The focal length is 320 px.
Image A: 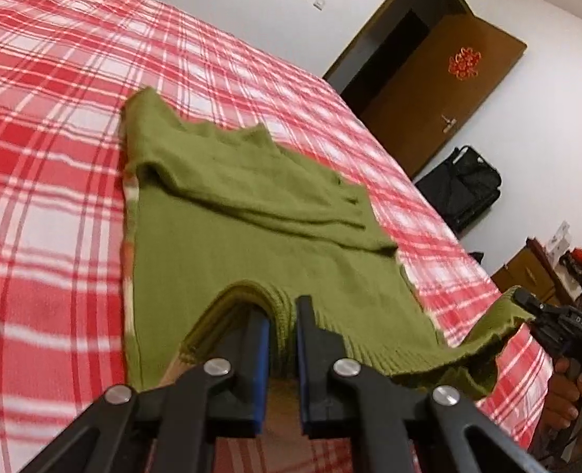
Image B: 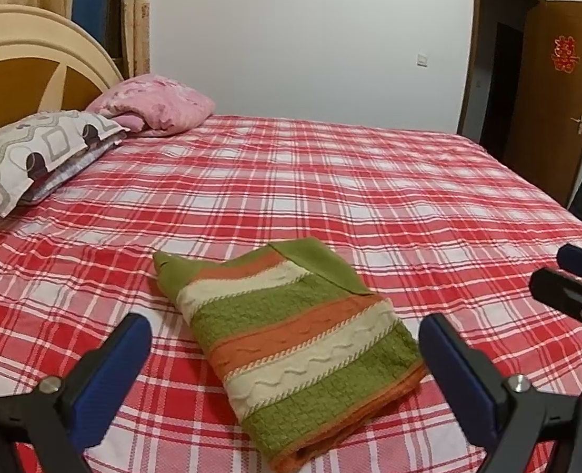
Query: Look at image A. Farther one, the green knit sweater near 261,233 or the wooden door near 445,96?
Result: The wooden door
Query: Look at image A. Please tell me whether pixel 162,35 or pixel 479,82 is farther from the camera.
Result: Pixel 479,82
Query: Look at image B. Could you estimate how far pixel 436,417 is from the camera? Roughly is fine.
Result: 11 in
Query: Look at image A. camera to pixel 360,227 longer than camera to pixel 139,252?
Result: Yes
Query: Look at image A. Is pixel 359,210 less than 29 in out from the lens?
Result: Yes
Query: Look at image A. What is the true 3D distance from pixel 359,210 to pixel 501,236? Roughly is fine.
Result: 79 in
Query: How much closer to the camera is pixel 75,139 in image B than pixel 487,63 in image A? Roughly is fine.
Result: 54 in
